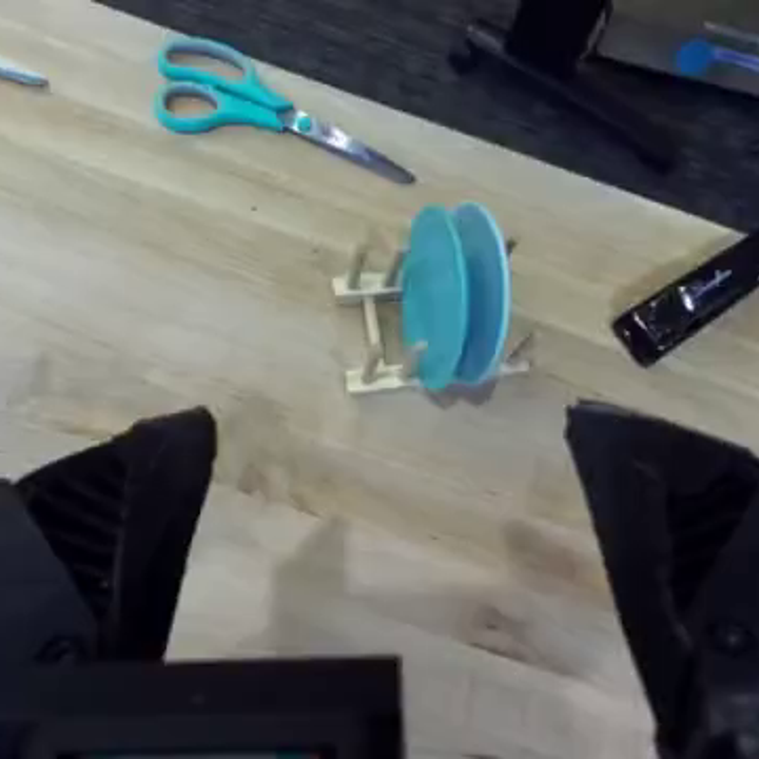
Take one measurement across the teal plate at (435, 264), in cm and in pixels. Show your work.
Real span ≈ 10.9 cm
Edges: (434, 207), (434, 388)
Apparent span = 388 - 207 = 181 px
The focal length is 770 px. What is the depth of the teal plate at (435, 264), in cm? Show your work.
Distance = focal length · real span / apparent span = 770 · 10.9 / 181 = 46.4 cm
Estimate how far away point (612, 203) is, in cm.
60.1
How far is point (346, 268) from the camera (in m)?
0.55
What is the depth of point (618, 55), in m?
1.73
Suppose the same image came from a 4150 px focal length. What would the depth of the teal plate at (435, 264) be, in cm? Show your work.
Distance = focal length · real span / apparent span = 4150 · 10.9 / 181 = 249.9 cm
